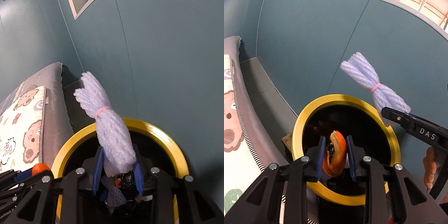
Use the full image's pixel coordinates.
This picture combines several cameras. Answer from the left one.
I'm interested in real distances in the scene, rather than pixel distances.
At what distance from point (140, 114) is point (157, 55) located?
0.261 metres

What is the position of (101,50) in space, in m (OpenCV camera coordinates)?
(-0.054, -0.298, 0.494)

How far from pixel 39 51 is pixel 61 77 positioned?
693 mm

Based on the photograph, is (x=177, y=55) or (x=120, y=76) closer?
(x=177, y=55)

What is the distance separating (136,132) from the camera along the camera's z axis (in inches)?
9.68

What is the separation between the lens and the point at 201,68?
11.6 cm

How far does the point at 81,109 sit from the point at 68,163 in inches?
40.68

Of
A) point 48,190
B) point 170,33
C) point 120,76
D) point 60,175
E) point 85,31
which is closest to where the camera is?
point 48,190

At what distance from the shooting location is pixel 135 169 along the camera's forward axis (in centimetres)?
8.1

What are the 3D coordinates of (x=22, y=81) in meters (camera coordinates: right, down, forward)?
(-1.382, -0.498, 1.332)

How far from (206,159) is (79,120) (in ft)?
3.574

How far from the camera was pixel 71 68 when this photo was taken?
161.4cm

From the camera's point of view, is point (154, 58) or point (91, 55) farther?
point (91, 55)

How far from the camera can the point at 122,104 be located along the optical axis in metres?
0.592

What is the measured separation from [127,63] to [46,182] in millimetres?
344

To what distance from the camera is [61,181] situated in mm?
66

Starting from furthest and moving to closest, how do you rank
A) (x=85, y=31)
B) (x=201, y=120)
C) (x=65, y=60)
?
1. (x=65, y=60)
2. (x=85, y=31)
3. (x=201, y=120)

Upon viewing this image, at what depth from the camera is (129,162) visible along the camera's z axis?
0.083 metres

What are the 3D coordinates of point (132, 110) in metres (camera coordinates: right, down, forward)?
(0.088, -0.009, 0.497)

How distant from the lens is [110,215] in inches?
10.21

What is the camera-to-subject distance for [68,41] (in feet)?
4.395

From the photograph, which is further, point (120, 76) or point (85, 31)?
point (85, 31)

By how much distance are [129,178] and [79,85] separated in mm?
1544
